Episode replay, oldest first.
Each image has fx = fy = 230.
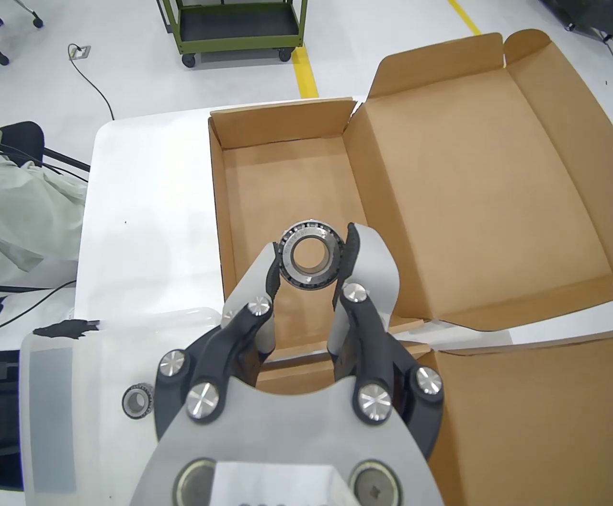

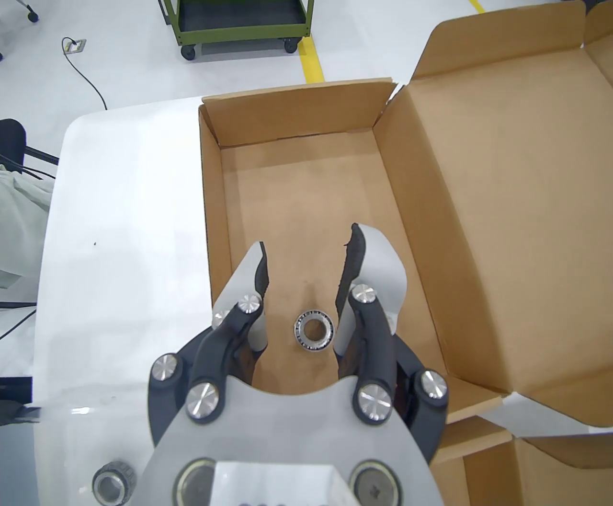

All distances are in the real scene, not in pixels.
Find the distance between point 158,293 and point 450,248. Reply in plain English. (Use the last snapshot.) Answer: That's roughly 293 mm.
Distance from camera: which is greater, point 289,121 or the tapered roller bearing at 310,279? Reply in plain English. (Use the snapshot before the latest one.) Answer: Point 289,121, I'd say.
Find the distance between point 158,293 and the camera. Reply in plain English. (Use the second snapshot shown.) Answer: 239 mm from the camera.
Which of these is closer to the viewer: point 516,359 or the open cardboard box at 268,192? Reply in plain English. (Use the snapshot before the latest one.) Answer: Point 516,359 is closer.
